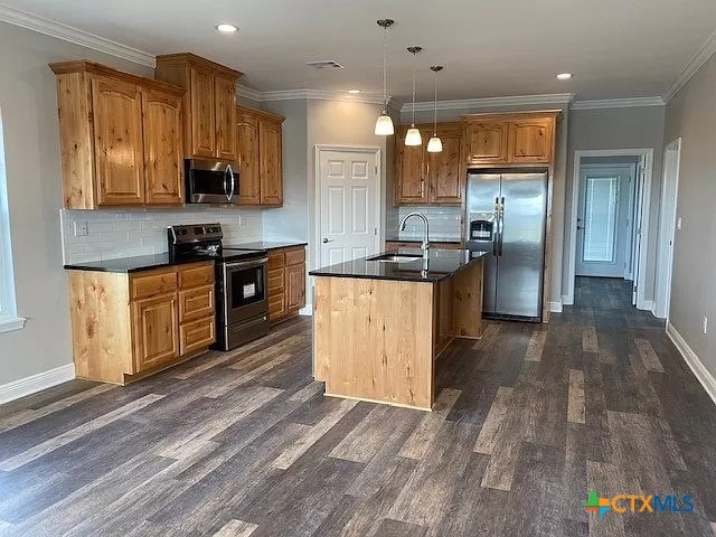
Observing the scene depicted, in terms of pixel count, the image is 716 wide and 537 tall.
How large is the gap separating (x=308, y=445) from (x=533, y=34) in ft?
11.0

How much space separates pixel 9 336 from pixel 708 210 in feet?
17.5

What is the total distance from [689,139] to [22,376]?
6.04m

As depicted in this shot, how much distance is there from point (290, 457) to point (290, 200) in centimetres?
407

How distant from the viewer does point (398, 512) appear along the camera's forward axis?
7.95 feet

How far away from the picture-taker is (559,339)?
5.50 m

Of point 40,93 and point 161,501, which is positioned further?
point 40,93

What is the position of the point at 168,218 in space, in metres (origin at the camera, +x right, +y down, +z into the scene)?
(-1.80, -0.47, 5.15)

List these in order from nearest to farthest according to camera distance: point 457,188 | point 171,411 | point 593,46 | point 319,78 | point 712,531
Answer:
point 712,531 < point 171,411 < point 593,46 < point 319,78 < point 457,188

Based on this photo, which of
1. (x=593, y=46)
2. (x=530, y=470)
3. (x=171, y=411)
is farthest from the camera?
(x=593, y=46)

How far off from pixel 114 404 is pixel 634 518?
3178 mm

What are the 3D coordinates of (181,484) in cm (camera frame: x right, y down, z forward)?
(-86, 106, 265)

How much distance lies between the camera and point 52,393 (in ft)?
12.9

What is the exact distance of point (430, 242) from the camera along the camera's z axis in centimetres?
702

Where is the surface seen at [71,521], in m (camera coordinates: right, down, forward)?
(-1.24, 1.09, 2.34)

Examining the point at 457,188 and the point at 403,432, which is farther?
the point at 457,188

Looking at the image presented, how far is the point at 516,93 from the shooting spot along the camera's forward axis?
6336 mm

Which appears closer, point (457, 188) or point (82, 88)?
point (82, 88)

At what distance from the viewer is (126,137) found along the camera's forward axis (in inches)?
165

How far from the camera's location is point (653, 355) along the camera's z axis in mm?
4938

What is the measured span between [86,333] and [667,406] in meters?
4.24

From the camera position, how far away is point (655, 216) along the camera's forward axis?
6.86m

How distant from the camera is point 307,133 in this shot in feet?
20.9
